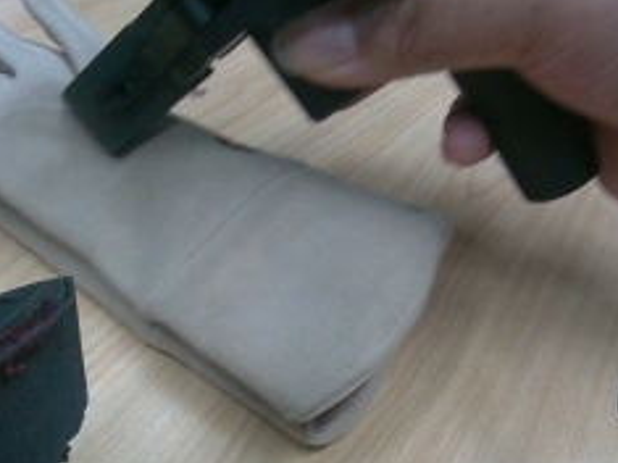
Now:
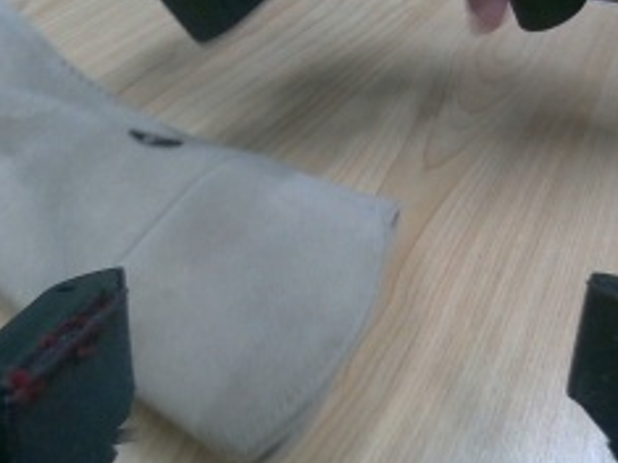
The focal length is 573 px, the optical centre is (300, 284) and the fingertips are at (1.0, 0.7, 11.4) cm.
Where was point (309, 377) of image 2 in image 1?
[368, 348]
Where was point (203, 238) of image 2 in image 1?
[276, 227]
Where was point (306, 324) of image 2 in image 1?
[366, 304]
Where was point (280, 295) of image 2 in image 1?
[343, 278]
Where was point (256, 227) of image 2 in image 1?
[323, 220]
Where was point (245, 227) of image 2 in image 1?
[313, 220]
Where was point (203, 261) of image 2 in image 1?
[275, 247]
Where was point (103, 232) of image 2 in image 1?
[192, 220]
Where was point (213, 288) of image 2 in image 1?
[283, 269]
